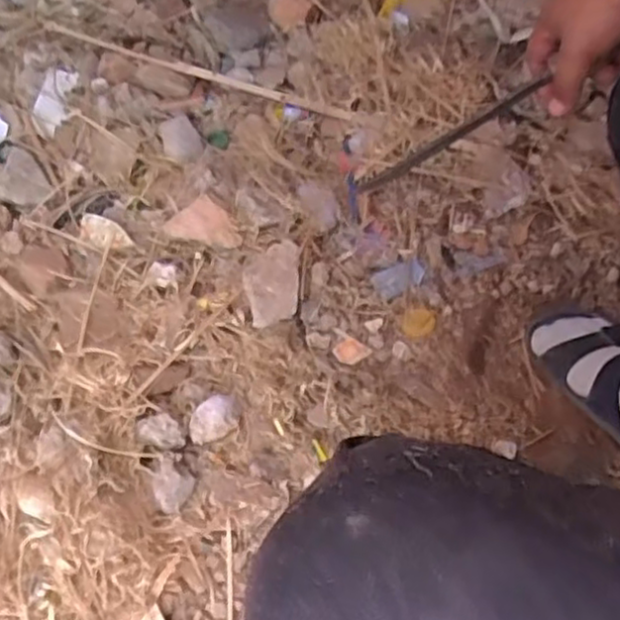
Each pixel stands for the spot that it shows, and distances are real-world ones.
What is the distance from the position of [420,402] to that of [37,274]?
0.481m

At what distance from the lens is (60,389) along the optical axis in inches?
31.82

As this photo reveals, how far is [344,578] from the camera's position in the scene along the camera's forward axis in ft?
1.036

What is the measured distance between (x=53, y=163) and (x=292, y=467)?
0.550 meters

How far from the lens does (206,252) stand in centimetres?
90.2

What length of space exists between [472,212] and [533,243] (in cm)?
8.3

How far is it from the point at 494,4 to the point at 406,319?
51.9cm

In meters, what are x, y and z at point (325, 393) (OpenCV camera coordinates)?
(0.016, 0.094, 0.809)

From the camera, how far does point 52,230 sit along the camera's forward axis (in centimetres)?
91.4

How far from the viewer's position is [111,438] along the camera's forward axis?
768 millimetres

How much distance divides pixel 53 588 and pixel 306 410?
317mm

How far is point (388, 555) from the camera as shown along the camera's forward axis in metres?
0.319

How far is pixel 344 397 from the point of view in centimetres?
80.8

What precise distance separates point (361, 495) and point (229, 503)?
1.397ft

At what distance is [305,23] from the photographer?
1.078m

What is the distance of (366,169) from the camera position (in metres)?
0.922

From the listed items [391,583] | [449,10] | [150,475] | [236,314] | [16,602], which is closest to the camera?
[391,583]

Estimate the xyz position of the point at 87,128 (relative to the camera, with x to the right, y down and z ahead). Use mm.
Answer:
(-316, -257, 1012)

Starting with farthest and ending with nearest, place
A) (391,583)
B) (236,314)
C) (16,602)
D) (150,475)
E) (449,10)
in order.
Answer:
1. (449,10)
2. (236,314)
3. (150,475)
4. (16,602)
5. (391,583)

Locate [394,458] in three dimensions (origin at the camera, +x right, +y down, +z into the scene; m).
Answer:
(0.042, 0.075, 0.370)

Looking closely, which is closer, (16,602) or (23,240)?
(16,602)

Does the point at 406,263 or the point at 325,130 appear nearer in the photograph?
the point at 406,263

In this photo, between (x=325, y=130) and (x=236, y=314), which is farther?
(x=325, y=130)
